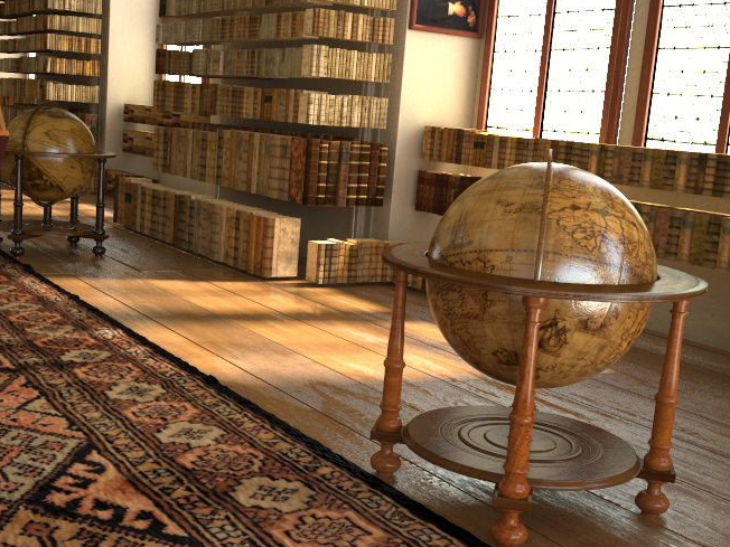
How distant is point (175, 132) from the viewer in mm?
11206

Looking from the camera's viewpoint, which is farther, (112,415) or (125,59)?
(125,59)

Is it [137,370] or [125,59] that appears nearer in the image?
[137,370]

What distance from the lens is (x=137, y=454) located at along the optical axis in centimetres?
419

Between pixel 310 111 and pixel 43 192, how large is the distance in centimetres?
269

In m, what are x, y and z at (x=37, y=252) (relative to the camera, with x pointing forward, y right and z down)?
(9.44, -3.16, -0.21)

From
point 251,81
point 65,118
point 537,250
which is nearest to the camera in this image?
point 537,250

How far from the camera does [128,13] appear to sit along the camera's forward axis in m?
15.6

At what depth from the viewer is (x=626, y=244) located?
3.70 metres

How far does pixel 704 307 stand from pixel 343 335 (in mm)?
2826

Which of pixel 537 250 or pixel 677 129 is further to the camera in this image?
pixel 677 129

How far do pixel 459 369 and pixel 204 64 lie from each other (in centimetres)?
559

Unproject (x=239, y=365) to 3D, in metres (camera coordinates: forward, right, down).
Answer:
(5.90, -0.75, 0.55)

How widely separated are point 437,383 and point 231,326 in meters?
1.75

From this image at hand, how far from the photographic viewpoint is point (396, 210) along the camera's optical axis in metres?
9.46

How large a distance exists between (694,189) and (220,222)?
176 inches

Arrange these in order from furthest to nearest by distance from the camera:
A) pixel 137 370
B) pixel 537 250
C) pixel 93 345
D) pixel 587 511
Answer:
1. pixel 93 345
2. pixel 137 370
3. pixel 587 511
4. pixel 537 250

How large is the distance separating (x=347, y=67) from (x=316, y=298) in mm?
2147

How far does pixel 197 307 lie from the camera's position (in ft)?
24.5

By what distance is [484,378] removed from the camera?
19.9ft

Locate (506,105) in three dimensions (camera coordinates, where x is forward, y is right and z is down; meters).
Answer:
(9.39, 1.32, -1.57)

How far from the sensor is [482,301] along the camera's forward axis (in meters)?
3.70

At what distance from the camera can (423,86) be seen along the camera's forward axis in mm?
9384
